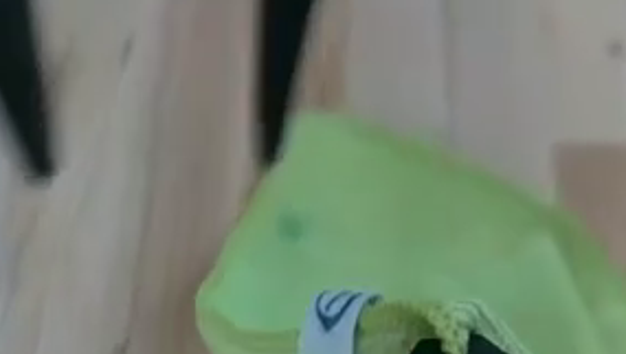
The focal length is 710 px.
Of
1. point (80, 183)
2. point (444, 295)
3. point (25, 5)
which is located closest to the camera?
point (25, 5)

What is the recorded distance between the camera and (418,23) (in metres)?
0.32

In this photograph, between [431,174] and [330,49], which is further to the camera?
[330,49]

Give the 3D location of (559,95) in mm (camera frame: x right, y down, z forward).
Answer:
(107, -35, 304)

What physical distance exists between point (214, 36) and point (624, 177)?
0.609 ft

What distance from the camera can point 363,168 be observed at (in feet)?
0.94

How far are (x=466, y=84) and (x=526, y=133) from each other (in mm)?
33

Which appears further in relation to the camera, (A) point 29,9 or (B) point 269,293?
(B) point 269,293

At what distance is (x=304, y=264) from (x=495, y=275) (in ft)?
0.24

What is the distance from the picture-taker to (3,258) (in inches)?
11.00

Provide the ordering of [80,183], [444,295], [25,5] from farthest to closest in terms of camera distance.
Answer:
[80,183] > [444,295] > [25,5]

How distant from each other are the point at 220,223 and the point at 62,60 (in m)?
0.10

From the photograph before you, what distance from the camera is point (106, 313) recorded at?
268 mm

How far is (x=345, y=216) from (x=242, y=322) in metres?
0.06

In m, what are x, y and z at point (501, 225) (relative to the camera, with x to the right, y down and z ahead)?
(0.074, 0.019, 0.272)

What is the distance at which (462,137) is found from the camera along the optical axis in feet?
0.97

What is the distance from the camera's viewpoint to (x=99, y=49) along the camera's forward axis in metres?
0.32

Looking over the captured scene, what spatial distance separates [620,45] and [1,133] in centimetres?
26.8

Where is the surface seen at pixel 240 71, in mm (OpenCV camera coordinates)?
(-30, -44, 315)

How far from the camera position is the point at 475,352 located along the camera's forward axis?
9.4 centimetres

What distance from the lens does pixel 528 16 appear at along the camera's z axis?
0.32 metres

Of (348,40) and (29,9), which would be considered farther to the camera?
(348,40)

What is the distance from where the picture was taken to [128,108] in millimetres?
308
